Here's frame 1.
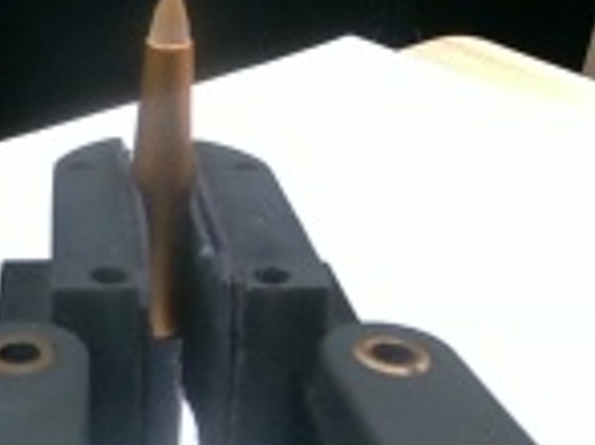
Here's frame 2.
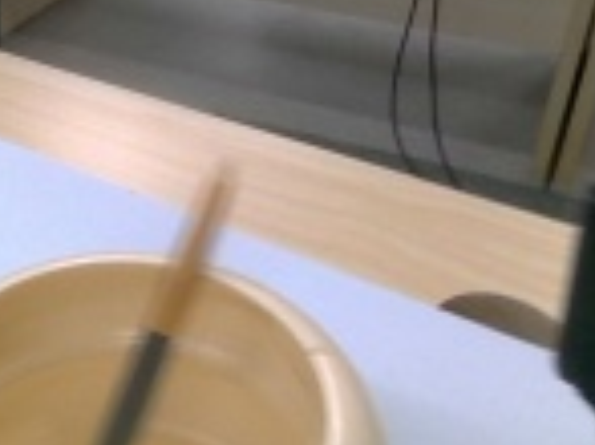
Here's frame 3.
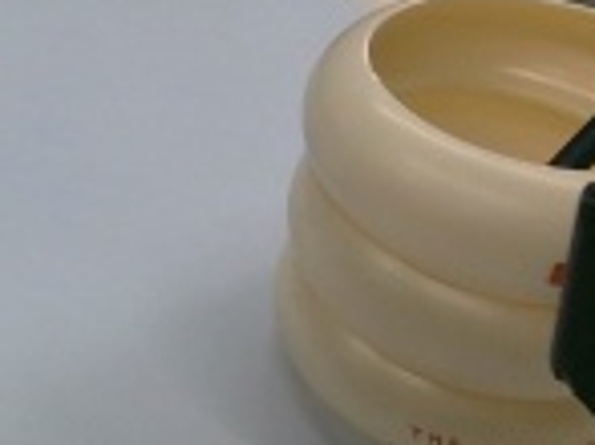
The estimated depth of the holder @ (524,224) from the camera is 198 millimeters.
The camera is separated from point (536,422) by 240 millimeters.
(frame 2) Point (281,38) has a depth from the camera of 1962 millimeters.
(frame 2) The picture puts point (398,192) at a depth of 435 millimeters.
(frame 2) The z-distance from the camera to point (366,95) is 1819 millimeters.
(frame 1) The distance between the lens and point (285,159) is 511 millimeters.
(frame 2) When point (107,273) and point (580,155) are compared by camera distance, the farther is point (580,155).
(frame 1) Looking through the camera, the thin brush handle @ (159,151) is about 94 millimeters away.
